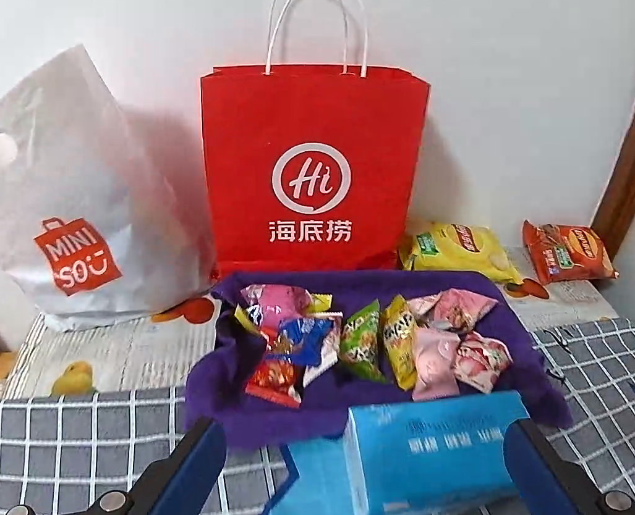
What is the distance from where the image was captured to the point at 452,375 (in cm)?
34.8

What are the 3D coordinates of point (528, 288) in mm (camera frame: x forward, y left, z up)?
(517, -322, -40)

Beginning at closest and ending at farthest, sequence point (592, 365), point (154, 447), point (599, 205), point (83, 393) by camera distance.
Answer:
point (154, 447) < point (83, 393) < point (592, 365) < point (599, 205)

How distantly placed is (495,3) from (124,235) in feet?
1.727

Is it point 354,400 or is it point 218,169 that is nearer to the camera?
point 354,400

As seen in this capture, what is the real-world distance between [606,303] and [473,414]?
16.95 inches

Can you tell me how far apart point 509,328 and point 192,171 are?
439mm

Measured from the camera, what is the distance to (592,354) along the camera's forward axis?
15.46 inches

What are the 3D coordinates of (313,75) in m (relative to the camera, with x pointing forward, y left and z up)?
(0.340, 0.008, 0.178)

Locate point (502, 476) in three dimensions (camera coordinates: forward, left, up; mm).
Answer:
(220, -134, -158)

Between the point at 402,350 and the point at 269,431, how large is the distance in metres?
0.153

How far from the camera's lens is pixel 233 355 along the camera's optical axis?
1.121ft

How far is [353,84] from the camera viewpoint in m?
0.346

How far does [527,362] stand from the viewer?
1.125 feet

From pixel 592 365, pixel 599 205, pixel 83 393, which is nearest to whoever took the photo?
pixel 83 393

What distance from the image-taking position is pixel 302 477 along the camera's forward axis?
27.6 centimetres

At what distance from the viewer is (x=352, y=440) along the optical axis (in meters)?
0.263

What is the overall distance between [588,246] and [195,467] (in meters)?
0.696

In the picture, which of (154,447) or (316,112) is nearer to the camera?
(154,447)

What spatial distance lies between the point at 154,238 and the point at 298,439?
258mm

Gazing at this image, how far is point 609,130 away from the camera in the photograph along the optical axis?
0.500m

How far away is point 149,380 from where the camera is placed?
360mm

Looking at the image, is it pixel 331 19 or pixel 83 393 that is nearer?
pixel 83 393
